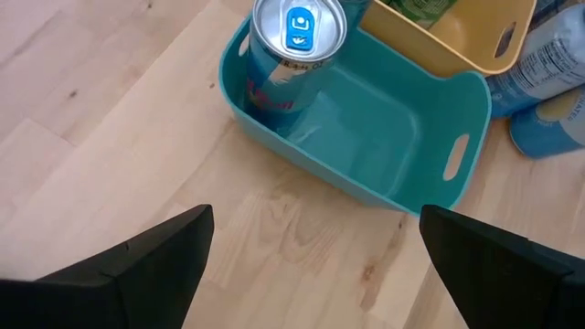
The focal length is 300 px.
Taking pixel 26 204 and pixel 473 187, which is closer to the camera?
pixel 26 204

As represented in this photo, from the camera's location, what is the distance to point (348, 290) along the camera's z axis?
0.902 feet

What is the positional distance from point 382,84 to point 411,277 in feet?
0.66

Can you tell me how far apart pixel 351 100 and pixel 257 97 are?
0.13 meters

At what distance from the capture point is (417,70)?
0.29 metres

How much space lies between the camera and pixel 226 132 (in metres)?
0.28

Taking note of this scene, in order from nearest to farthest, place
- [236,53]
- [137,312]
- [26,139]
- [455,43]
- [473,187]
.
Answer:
[137,312]
[236,53]
[26,139]
[473,187]
[455,43]

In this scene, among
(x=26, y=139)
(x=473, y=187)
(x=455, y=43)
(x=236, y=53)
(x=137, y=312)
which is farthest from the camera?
(x=455, y=43)

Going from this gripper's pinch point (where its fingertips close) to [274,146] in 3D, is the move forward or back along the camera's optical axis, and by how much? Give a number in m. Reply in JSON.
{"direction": "forward", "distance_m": 0.141}

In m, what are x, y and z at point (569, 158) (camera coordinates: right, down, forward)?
(0.341, -0.011, 0.364)

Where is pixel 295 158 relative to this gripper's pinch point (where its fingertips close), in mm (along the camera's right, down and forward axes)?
(-10, -26, 138)

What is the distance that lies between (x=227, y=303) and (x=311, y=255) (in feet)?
0.28

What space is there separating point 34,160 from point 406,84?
348 millimetres

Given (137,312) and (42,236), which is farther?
(42,236)

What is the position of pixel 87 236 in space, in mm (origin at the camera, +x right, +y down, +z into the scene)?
(-170, 56, 240)

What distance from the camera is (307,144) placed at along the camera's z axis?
0.29 metres

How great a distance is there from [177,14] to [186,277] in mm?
294

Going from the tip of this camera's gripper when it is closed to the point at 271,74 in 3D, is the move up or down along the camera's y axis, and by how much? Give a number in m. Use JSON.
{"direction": "up", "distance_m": 0.074}

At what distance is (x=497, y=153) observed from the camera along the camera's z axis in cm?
34.2

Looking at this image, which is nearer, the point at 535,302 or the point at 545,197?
the point at 535,302

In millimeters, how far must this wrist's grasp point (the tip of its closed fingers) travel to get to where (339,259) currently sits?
185

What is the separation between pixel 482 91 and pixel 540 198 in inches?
7.16

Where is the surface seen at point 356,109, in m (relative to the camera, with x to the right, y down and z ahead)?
(0.065, -0.062, 0.313)

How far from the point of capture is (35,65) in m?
0.26

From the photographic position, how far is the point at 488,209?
0.32 metres

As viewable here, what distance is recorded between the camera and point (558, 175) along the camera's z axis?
355mm

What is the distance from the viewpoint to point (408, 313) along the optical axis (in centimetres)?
28.2
